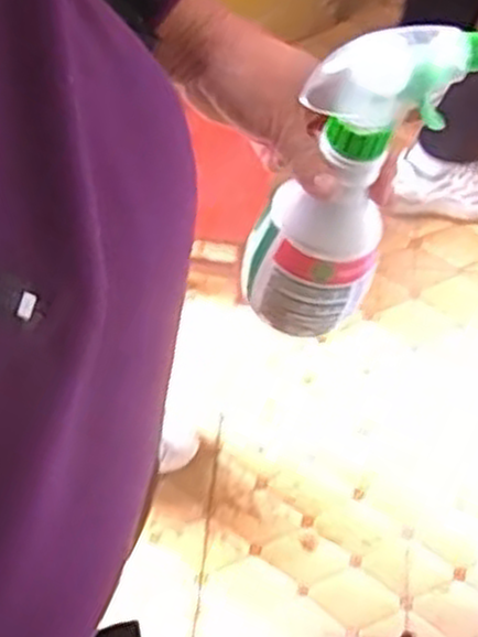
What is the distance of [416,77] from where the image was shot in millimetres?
401

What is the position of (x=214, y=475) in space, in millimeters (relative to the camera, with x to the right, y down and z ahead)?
(-39, 245, 1338)

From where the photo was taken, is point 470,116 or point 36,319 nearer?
point 36,319

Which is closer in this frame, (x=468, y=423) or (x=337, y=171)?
(x=337, y=171)

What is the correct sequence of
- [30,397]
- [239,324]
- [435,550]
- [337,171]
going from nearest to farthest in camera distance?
[30,397], [337,171], [435,550], [239,324]

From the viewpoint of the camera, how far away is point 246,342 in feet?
4.645

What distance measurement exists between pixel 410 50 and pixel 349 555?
1.007m

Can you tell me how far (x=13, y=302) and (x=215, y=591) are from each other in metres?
1.126

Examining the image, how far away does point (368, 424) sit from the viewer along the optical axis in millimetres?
1370

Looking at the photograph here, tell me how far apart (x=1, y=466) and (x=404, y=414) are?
47.05 inches

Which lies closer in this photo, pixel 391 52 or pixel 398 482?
pixel 391 52

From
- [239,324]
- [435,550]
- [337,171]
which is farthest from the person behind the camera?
[239,324]

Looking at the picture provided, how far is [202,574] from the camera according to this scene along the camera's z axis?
128.7cm

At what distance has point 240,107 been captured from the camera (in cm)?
44.2

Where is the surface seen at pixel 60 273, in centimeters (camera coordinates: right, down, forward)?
(-5.1, -1.3, 23.9)

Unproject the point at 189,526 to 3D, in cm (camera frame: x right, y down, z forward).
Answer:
(-7.5, 31.6, 130.9)

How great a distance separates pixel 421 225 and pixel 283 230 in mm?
1096

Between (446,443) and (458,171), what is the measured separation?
44.7 cm

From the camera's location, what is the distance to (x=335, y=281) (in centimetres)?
49.1

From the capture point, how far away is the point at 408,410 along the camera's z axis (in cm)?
137.8

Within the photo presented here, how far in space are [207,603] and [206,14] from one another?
1.023m

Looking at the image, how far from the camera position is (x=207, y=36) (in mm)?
431

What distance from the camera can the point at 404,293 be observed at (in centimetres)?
146.8
